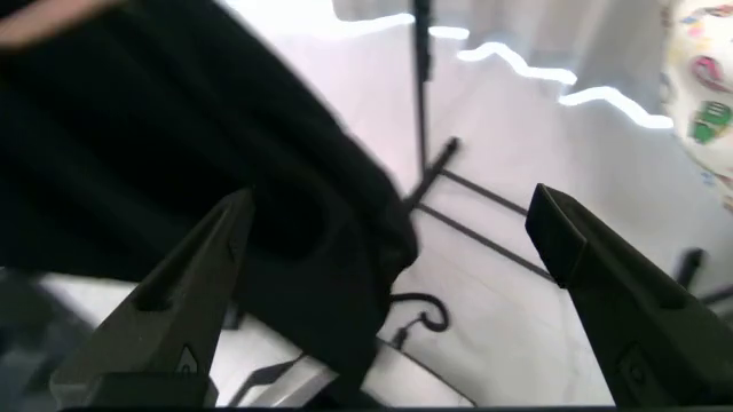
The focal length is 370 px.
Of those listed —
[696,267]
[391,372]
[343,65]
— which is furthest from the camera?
[343,65]

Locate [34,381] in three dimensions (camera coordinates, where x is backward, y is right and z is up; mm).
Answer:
(-339, -305, -165)

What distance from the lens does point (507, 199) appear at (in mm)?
1135

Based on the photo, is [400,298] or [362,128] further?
[362,128]

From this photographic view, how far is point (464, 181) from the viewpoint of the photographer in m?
1.187

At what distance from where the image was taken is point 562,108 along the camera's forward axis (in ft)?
3.974

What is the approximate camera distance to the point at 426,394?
0.700 metres

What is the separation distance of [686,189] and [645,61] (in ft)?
1.257

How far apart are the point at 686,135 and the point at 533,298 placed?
0.650m

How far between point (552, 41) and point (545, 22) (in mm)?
68

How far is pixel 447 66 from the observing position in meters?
1.364

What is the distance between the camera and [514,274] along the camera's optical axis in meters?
1.042

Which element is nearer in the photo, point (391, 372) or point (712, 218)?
point (391, 372)

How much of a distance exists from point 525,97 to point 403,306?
0.808 meters

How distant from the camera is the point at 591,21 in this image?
103.9 centimetres

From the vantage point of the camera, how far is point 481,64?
1.338m

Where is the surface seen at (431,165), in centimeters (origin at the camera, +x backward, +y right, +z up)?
(-122.6, 22.3, 13.0)

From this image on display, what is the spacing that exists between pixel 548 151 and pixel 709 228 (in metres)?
0.460

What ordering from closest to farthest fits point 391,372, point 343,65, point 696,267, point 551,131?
point 391,372
point 696,267
point 551,131
point 343,65

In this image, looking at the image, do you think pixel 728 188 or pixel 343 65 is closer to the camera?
pixel 728 188

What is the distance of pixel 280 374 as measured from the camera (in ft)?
2.526

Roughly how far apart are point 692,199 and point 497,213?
0.528m

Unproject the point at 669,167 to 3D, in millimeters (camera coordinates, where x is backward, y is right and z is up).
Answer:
(-1071, 896, 108)
